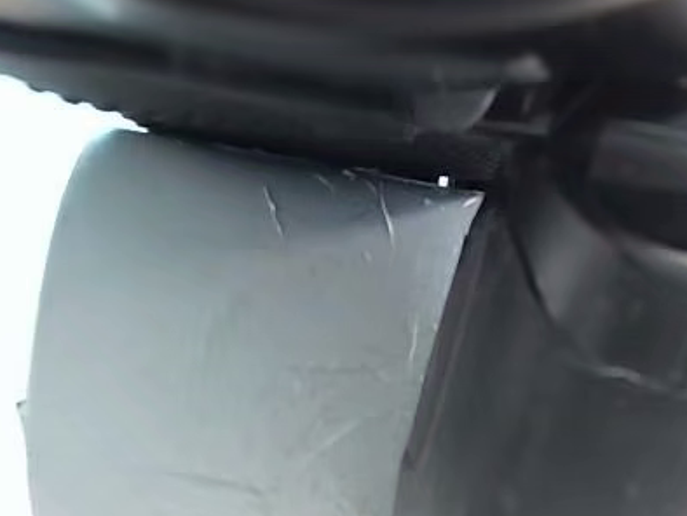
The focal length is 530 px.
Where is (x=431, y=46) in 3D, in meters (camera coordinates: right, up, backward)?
(0.008, 0.019, -0.049)

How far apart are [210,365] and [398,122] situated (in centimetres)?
4.2

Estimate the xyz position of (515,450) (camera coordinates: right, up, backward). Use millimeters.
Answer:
(20, -22, -57)

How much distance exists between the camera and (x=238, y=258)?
7.8 cm

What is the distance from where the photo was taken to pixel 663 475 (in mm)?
55

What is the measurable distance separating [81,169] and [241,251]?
0.079 feet

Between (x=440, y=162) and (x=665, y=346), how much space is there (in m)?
0.040

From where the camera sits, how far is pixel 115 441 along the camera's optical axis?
0.252 ft

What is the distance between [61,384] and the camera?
0.249 feet

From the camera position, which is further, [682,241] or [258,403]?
[258,403]

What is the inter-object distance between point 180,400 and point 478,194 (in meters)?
0.054

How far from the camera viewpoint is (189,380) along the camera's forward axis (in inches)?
3.01

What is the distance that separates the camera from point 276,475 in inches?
3.03

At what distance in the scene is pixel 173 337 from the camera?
3.02 inches

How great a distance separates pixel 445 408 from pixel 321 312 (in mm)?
23

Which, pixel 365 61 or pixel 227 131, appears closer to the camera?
pixel 365 61

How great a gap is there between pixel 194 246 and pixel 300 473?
0.036 m

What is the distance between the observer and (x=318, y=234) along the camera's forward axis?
0.079 meters

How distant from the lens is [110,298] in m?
0.077

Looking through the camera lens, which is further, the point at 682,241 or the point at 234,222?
the point at 234,222

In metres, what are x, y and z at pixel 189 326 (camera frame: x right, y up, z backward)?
(-0.021, -0.010, -0.077)
